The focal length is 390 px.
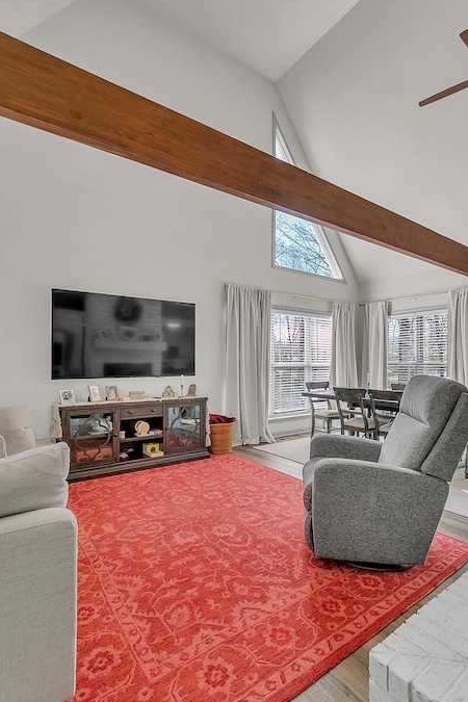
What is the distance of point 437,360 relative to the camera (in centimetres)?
597

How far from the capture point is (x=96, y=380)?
423cm

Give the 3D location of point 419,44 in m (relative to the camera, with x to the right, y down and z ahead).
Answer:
(1.86, -3.07, 3.85)

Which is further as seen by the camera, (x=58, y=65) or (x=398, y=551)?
(x=398, y=551)

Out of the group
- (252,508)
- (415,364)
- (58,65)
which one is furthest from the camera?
(415,364)

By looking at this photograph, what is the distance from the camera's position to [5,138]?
12.5 ft

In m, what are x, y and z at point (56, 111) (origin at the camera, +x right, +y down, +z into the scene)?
(-0.72, -0.98, 1.65)

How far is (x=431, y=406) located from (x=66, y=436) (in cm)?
317

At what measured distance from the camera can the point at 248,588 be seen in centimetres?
201

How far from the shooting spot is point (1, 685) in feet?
3.96

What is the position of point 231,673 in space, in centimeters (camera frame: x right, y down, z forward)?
(-1, 121, 148)

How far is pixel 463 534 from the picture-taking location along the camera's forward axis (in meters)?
2.59

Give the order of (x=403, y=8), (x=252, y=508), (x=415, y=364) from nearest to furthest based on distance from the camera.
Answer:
(x=252, y=508), (x=403, y=8), (x=415, y=364)

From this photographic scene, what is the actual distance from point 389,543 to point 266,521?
0.99 meters

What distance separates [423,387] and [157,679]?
1933 mm

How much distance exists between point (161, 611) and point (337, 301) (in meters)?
5.59

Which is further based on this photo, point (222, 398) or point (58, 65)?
point (222, 398)

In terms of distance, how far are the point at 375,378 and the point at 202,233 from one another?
12.5ft

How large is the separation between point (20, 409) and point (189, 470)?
174 centimetres

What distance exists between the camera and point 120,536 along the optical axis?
2643 mm

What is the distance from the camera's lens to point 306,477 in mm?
2354

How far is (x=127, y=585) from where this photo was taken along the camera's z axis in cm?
208

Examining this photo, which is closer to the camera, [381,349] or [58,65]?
[58,65]
